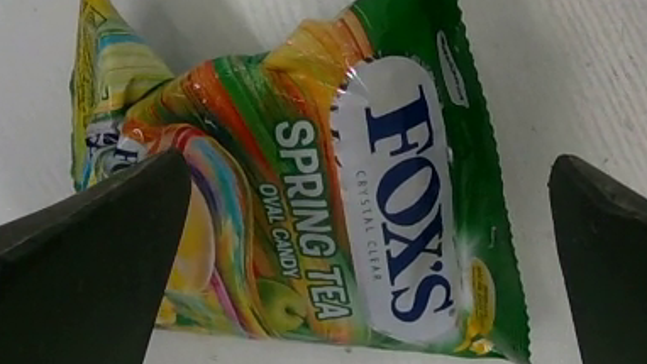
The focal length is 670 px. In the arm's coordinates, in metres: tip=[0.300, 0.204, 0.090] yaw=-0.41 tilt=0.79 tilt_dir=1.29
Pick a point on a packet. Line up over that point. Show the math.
Packet: at (348, 222)
Going straight down, the gripper lands at: (384, 147)
Error right in the image: about -0.011 m
Error up in the image: about -0.022 m
Image right, in the arm's axes = (cos(yaw), sin(yaw)) = (cos(-0.41), sin(-0.41)) = (0.917, -0.399)
Image up, in the arm's axes = (-sin(yaw), cos(yaw)) = (0.399, 0.917)
Move = error right * image right + error up * image up = -0.011 * (0.917, -0.399) + (-0.022) * (0.399, 0.917) = (-0.019, -0.016) m
Target = tip + move = (0.300, 0.204) + (-0.019, -0.016) = (0.281, 0.188) m
Distance to move = sqrt((-0.019)^2 + (-0.016)^2) = 0.025 m
Lined up already (within 0.02 m)? 0.025 >= 0.02, so no
